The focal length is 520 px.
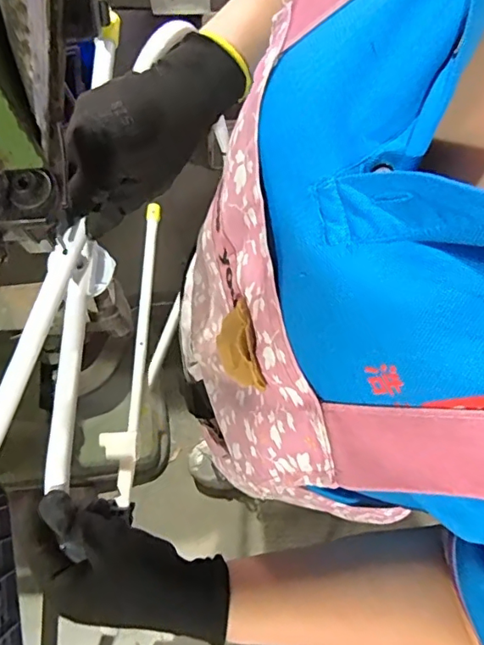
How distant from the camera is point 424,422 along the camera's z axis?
0.646 feet

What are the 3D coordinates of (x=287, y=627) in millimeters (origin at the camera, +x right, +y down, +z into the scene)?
(29, 196, 345)

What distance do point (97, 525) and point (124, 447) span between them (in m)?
0.20

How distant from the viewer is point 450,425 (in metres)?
0.19

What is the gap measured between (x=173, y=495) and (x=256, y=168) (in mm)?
1215

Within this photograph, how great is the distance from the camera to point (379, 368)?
0.20m

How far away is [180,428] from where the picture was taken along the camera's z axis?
53.78 inches

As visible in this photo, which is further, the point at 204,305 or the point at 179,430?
the point at 179,430

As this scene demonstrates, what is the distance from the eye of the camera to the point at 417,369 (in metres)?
0.19

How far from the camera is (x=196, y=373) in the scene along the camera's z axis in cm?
49.7

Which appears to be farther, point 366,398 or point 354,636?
point 354,636

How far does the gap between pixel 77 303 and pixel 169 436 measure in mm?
1012

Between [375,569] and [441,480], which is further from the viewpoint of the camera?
[375,569]

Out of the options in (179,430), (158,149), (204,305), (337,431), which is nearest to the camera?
(337,431)

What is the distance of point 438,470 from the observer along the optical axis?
19.8 cm

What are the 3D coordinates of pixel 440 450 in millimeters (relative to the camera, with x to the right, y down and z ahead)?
(72, 46, 196)

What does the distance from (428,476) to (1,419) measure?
11.76 inches

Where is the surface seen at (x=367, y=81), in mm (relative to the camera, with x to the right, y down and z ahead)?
(51, -99, 210)

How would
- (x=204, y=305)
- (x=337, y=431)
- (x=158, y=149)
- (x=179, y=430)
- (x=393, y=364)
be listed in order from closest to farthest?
(x=393, y=364) < (x=337, y=431) < (x=158, y=149) < (x=204, y=305) < (x=179, y=430)

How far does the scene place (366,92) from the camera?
0.690 feet

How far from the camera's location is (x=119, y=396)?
1314 millimetres

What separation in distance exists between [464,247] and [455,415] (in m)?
0.06

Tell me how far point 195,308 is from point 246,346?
15.7cm
